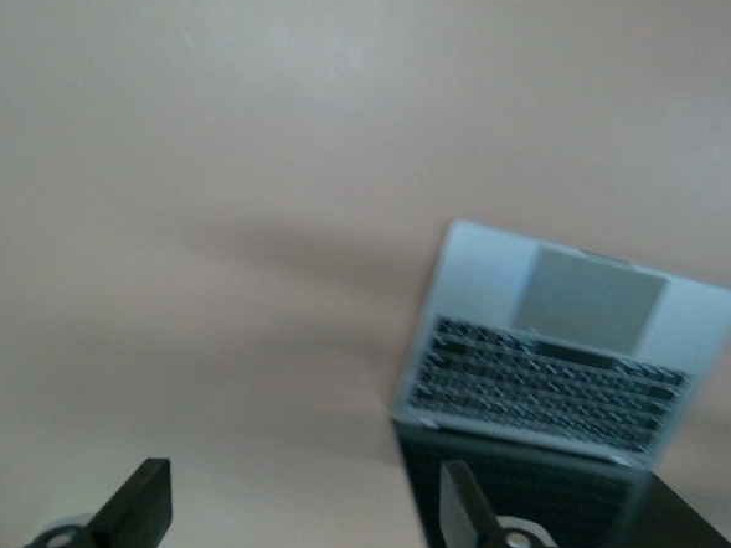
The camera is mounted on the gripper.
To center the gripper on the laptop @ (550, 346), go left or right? I'm going with right.
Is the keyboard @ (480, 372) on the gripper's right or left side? I'm going with right.
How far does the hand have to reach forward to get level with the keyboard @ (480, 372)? Estimated 30.7 centimeters.
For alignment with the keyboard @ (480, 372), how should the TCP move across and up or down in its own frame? It's 15.1 centimeters to the right and 4.6 centimeters down.
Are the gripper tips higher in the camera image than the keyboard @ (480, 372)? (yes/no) No.
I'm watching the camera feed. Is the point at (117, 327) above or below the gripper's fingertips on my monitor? In the photo, the point at (117, 327) is above the gripper's fingertips.
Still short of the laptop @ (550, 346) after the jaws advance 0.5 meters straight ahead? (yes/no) No
